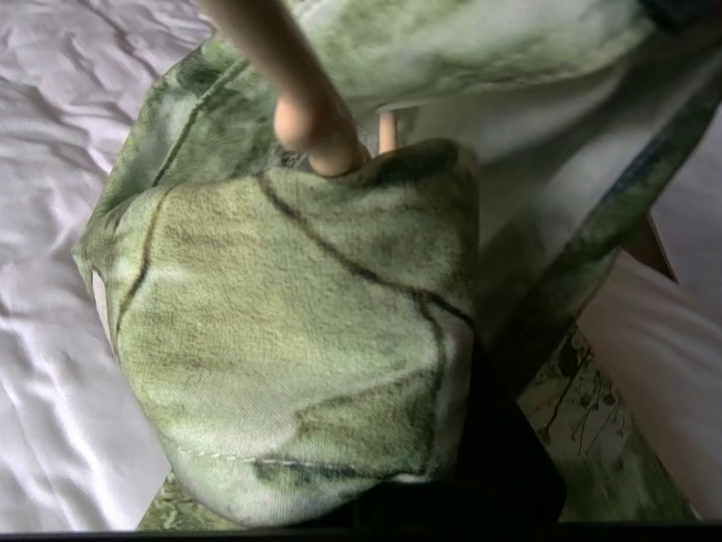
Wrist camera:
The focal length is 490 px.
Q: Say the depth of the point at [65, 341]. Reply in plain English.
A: Measured from the camera, the point at [65, 341] is 34.0 centimetres away.
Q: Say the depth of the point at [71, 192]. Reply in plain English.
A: Measured from the camera, the point at [71, 192] is 43.0 centimetres away.
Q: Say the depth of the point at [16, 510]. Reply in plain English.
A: Measured from the camera, the point at [16, 510] is 27.2 centimetres away.
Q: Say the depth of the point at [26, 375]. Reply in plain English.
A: Measured from the camera, the point at [26, 375] is 31.9 centimetres away.
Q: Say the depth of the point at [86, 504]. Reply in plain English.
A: Measured from the camera, the point at [86, 504] is 28.1 centimetres away.
